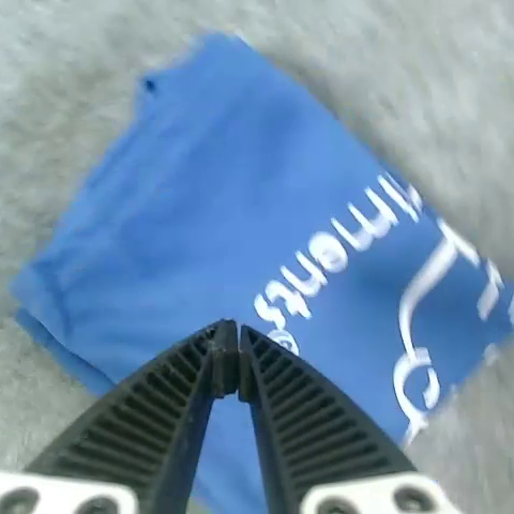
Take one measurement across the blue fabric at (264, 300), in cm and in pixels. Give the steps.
Physical size ≈ 17.3 cm
Endpoints: (105, 157), (414, 434)
Size in pixels = sqrt((414 - 105)^2 + (434 - 157)^2) = 415 px
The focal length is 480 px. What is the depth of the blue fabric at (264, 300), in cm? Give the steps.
Depth = focal length * physical size / size in pixels = 480 * 17.3 / 415 = 20.0 cm
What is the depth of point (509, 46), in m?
0.195
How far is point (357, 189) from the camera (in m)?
0.198
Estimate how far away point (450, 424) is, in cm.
21.3
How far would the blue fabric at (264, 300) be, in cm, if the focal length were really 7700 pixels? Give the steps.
Depth = focal length * physical size / size in pixels = 7700 * 17.3 / 415 = 321.0 cm
